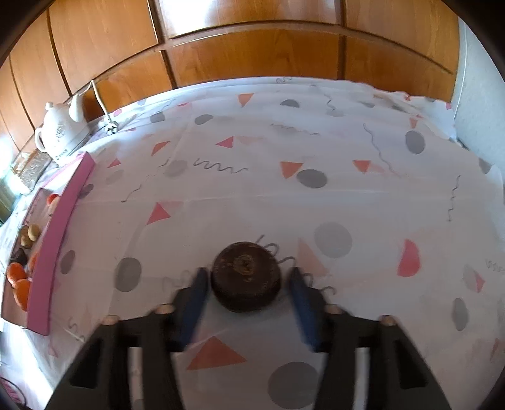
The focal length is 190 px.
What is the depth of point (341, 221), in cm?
14.4
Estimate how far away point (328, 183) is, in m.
0.171
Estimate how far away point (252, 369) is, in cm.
8.9
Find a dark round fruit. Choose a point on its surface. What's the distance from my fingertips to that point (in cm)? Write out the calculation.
Where the fingertips would meet: at (249, 273), depth ≈ 12.9 cm
Dark round fruit: at (246, 281), depth ≈ 10.3 cm
Ahead = object depth − fingertip depth = 10.3 − 12.9 = -2.6 cm
Right of the fingertips ≈ -0.2 cm
Down from the fingertips ≈ -0.3 cm
Distance = √(ahead² + right² + down²) = √((-2.6)² + (-0.2)² + (-0.3)²) = 2.6 cm
